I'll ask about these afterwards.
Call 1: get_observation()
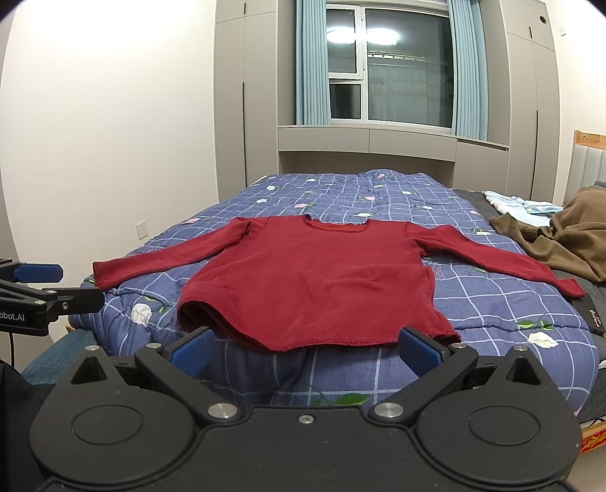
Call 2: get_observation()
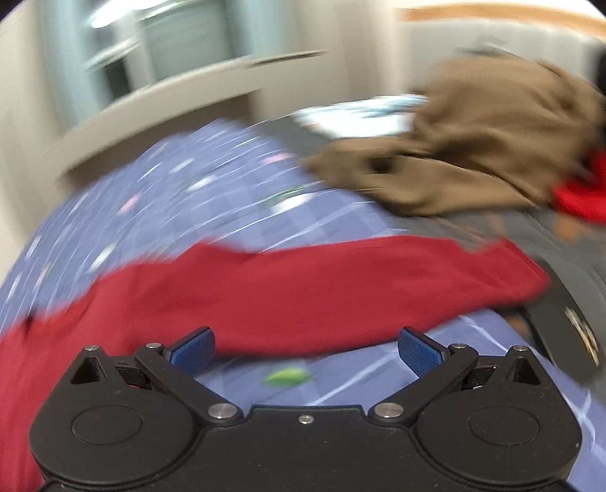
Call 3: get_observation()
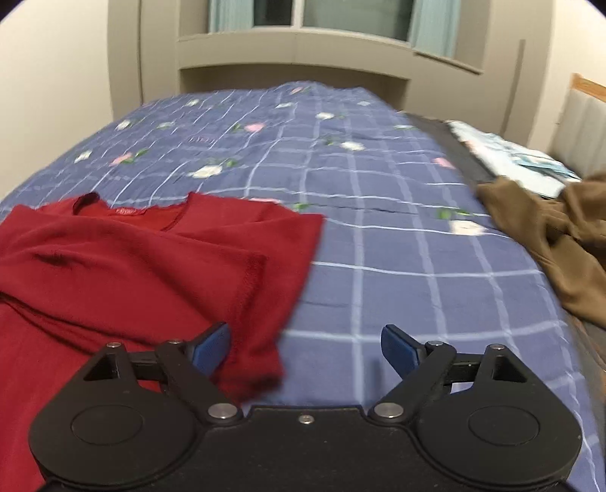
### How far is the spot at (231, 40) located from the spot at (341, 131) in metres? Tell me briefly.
It's about 1.24 meters.

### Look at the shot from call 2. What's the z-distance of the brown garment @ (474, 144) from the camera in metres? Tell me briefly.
It's roughly 0.40 meters from the lens.

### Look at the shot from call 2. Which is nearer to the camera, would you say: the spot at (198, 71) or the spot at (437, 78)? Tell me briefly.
Looks like the spot at (437, 78).

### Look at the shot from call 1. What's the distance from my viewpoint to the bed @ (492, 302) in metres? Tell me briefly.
Around 0.36 meters.

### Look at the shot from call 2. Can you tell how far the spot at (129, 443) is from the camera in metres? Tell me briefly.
The spot at (129, 443) sits about 0.04 meters away.

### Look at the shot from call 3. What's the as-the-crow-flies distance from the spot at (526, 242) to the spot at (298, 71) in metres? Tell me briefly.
Just about 1.60 meters.

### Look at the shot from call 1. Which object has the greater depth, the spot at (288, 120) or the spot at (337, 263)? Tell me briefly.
I'd go with the spot at (288, 120).

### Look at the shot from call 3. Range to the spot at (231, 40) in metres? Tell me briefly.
1.17 meters, roughly.

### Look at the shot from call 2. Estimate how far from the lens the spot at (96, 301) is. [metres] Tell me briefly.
0.30 meters.

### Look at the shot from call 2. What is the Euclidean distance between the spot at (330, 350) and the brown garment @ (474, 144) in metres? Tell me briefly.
0.43 meters

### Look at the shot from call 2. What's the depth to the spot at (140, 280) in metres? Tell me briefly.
The depth is 0.29 meters.

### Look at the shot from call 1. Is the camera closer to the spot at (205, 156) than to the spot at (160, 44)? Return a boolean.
false

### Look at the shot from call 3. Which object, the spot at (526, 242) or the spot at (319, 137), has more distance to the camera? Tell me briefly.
Looks like the spot at (319, 137).

